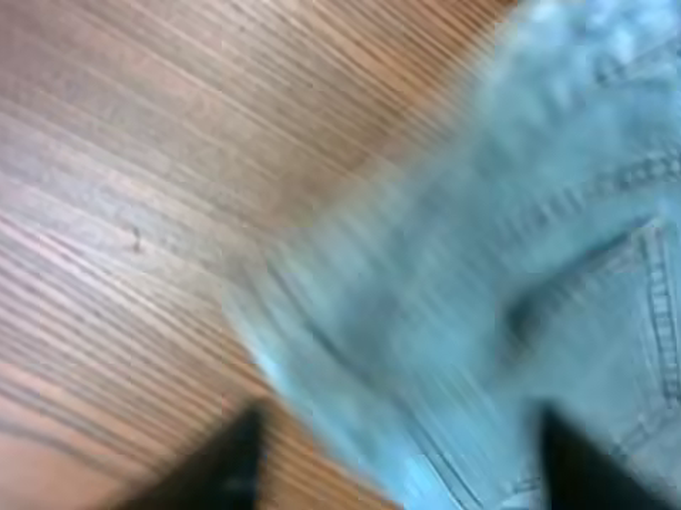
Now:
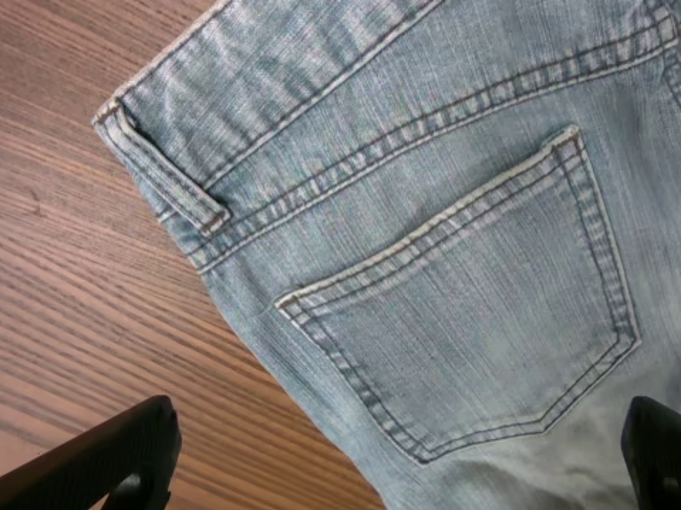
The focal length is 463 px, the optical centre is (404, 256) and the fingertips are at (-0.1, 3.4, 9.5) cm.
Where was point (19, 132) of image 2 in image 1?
[134, 174]
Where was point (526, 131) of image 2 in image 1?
[622, 220]
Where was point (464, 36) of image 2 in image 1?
[583, 134]
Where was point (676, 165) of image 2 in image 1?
out of view
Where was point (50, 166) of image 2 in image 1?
[156, 208]
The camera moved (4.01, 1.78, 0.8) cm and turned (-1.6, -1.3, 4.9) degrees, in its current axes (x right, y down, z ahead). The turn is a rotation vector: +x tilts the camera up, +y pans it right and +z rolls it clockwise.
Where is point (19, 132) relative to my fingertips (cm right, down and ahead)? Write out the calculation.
Match in image 1: (134, 174)
Lens distortion: small
Corrected for the turn = (134, 174) rotated by (1.6, 1.3, -4.9) degrees = (140, 185)
Shift in x = 140 - 19 = 121 px
Pixels from centre = 140 - 404 = -264 px
Depth = (focal length * move right - pixels from centre * move ahead) / shift = (463 * 4.01 - (-264) * 0.8) / 121 = (1856.63 - (-211.2)) / 121 = 2067.83 / 121 = 17.1 cm
Right of the camera ~ -14.4 cm
Down from the camera ~ -4.7 cm
Offset = (right, down, depth) - fingertips = (-14.4, -4.7, 17.1) - (-0.1, 3.4, 9.5) = (-14.3, -8.1, 7.6) cm
Would the fingertips close on that exact spot? no
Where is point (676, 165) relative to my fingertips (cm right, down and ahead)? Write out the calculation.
Match in image 1: out of view, so can't triangulate
Depth by eye ~ 17.8 cm
Right of the camera = (x - centre x) * depth / focal length = (676 - 404) * 17.8 / 463 = 10.5 cm
Down from the camera = (y - centre y) * depth / focal length = (165 - 256) * 17.8 / 463 = -3.5 cm
Offset = (right, down, depth) - fingertips = (10.5, -3.5, 17.8) - (-0.1, 3.4, 9.5) = (10.6, -6.9, 8.3) cm
Would the fingertips close on that exact spot? no
